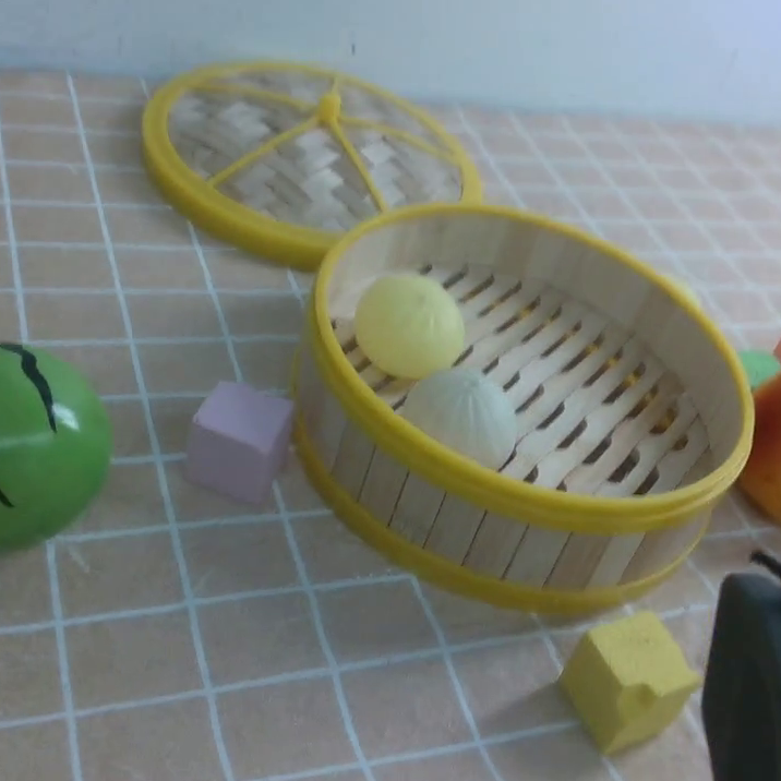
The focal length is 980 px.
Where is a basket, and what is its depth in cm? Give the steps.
Pixel: (561, 533)
Opposite edges: (307, 326), (722, 495)
Span in pixels = √((722 - 307)² + (495 - 326)²) = 448 px
Actual span ≈ 18.8 cm
Distance from the camera = focal length × actual span / span in pixels = 980 × 18.8 / 448 = 41.1 cm
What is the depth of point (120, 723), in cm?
33.8
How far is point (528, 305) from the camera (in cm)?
53.5
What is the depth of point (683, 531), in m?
0.414
